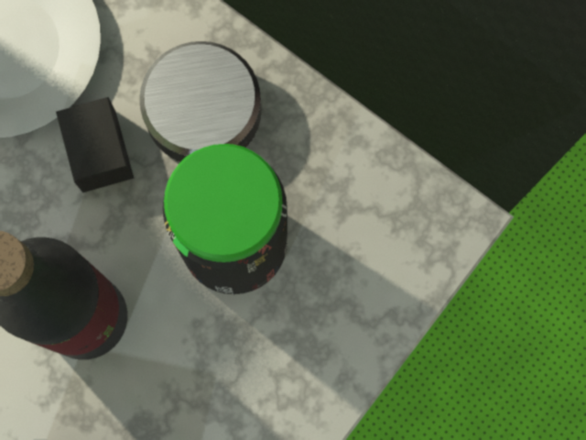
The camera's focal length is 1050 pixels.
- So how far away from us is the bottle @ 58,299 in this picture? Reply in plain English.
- 56.9 centimeters, roughly.
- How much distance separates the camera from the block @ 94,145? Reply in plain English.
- 72.4 centimeters.
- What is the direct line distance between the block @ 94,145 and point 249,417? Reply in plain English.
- It comes to 21.6 centimeters.
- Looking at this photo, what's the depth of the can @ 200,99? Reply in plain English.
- 73.0 centimeters.
